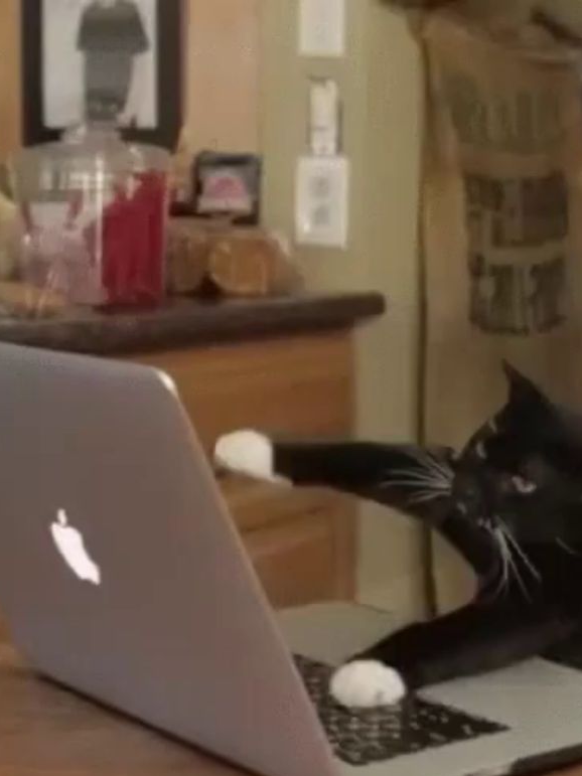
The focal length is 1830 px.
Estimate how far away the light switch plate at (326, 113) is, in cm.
226.8
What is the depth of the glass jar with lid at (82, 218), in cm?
209.2
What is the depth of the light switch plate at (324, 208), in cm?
229.5
